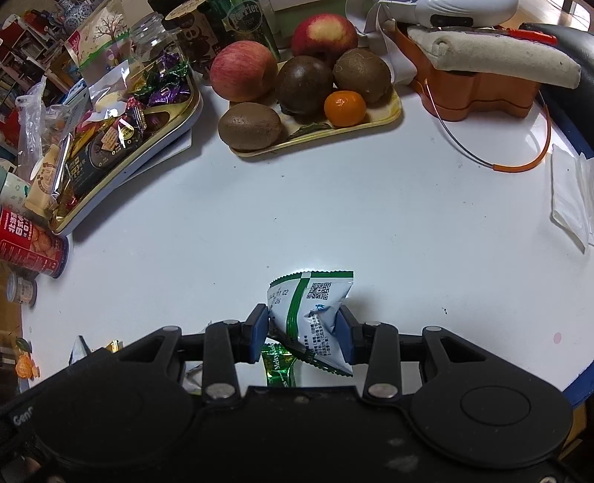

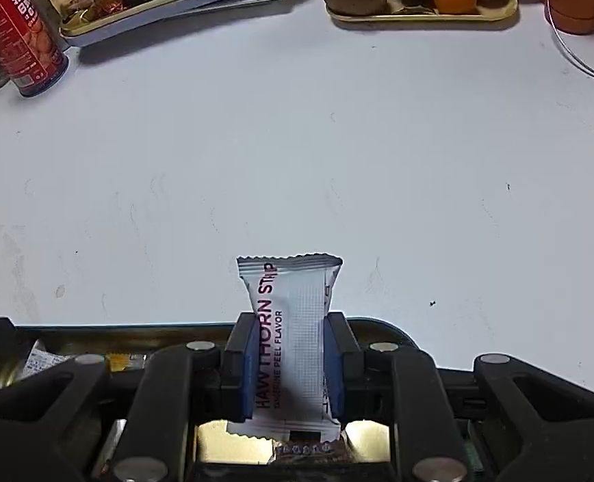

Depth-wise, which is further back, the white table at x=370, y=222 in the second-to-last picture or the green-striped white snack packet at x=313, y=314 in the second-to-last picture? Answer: white table
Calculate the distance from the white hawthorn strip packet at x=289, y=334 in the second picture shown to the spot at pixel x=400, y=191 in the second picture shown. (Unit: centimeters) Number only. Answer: 23.1
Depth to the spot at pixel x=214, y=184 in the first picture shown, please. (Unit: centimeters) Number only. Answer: 28.3
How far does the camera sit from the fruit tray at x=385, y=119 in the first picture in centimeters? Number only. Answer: 24.6
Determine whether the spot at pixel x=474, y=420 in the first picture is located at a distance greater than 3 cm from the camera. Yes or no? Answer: Yes.
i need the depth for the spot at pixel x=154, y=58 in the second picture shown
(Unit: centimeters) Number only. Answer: 51.3
